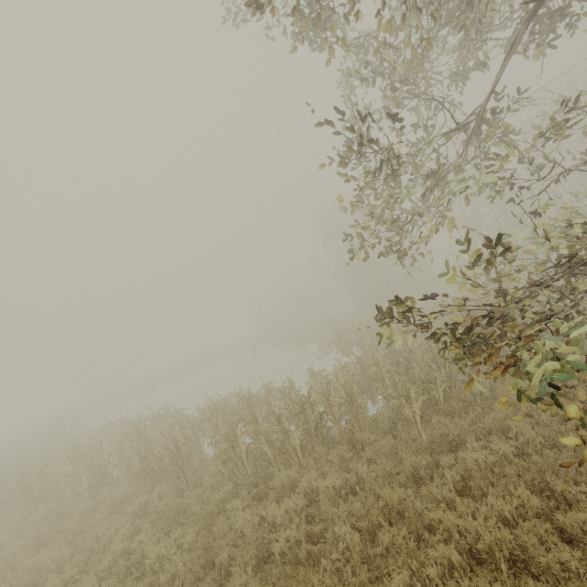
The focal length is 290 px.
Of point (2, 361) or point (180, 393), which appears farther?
point (2, 361)

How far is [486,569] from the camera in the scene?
4078 millimetres

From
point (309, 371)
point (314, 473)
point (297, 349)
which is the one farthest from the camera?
point (297, 349)

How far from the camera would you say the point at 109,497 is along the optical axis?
30.2 feet

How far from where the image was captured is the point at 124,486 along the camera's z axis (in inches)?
404

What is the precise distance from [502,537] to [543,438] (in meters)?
2.65

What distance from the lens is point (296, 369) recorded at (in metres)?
21.7

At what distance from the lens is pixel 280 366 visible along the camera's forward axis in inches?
972

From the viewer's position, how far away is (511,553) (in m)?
4.07

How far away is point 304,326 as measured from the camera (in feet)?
101

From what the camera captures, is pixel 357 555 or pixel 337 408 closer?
pixel 357 555

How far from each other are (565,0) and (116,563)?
617 inches

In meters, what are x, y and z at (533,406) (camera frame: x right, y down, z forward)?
(5.35, 2.53, 6.55)

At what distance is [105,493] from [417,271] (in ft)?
87.4

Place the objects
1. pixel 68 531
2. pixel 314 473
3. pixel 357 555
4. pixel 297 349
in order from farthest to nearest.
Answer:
pixel 297 349, pixel 68 531, pixel 314 473, pixel 357 555

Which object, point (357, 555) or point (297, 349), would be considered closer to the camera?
point (357, 555)

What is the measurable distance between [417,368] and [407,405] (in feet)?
9.77

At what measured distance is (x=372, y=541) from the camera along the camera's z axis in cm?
516

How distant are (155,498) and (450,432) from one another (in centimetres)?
840

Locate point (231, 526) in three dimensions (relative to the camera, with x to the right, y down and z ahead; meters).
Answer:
(-1.32, 4.94, 6.23)

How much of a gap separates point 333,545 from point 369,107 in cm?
887
